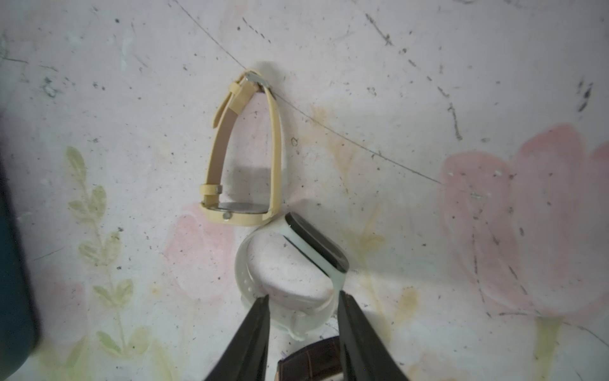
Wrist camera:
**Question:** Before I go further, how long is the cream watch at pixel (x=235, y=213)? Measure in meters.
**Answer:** about 0.075 m

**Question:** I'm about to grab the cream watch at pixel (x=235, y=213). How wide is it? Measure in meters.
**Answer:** about 0.038 m

